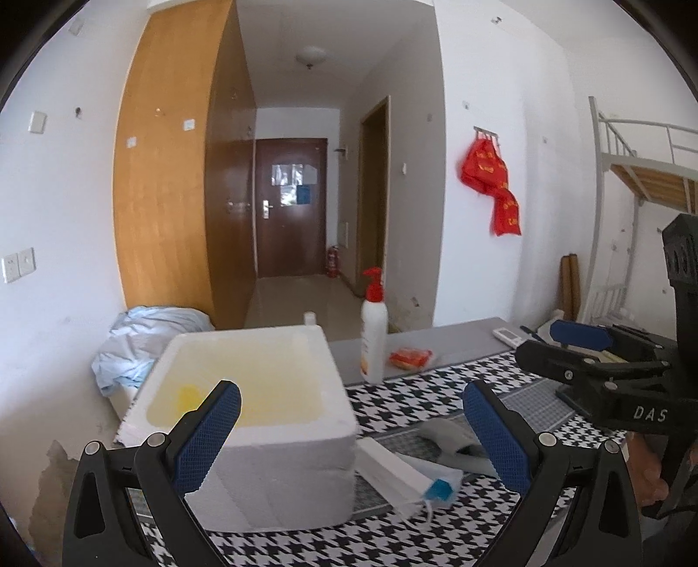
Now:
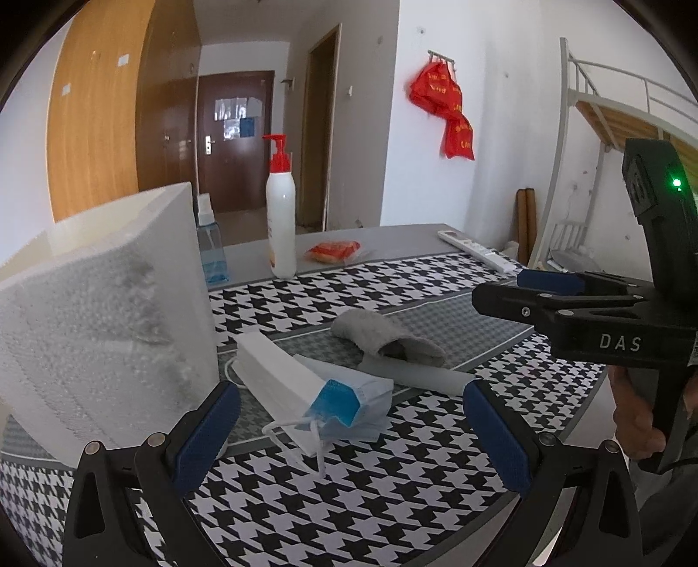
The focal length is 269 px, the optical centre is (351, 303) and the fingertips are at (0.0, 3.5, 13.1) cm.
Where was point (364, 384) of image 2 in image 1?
[449, 477]
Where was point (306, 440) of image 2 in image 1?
[406, 509]
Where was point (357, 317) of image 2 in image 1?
[441, 426]
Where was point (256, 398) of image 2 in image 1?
[369, 483]
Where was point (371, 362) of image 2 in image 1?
[449, 458]
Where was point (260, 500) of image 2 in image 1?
[374, 546]
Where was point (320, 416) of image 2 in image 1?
[430, 498]
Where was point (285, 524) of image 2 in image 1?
[390, 560]
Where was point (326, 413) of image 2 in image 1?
[434, 497]
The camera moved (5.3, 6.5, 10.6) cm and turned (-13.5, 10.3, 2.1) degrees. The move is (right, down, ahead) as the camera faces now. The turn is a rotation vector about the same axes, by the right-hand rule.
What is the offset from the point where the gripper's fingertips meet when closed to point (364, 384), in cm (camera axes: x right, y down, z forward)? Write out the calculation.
Match in image 1: (449, 477)
Lens distortion: too large to triangulate
Estimated depth ≈ 17.8 cm
Right of the camera ≈ 0.9 cm
Down from the camera ≈ 5.6 cm
From the fingertips = (right, down, depth) − fingertips = (0.9, 5.6, 17.8) − (0.0, 3.5, 13.1) = (0.9, 2.1, 4.7) cm
Between the fingers? no
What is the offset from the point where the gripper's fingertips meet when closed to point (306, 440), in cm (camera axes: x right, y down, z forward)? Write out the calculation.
Match in image 1: (406, 509)
Lens distortion: too large to triangulate
Estimated depth ≈ 16.7 cm
Right of the camera ≈ -3.1 cm
Down from the camera ≈ 9.5 cm
From the fingertips = (right, down, depth) − fingertips = (-3.1, 9.5, 16.7) − (0.0, 3.5, 13.1) = (-3.1, 6.0, 3.6) cm
Between the fingers? no
